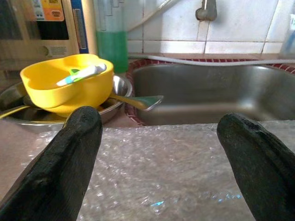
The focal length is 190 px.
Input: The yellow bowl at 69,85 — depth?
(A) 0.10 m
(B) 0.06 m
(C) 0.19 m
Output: C
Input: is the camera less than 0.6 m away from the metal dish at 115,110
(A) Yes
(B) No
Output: A
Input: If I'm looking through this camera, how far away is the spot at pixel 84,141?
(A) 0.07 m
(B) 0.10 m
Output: A
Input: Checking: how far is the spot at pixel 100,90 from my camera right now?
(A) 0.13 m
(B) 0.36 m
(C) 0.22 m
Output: C
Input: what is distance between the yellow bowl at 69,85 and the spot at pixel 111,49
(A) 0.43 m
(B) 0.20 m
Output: B
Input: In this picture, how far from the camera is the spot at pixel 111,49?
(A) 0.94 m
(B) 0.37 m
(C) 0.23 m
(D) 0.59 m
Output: B
